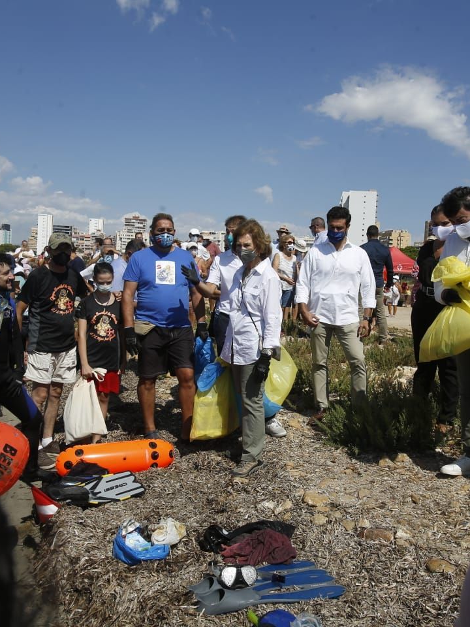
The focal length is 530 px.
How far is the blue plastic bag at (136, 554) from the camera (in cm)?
346.7
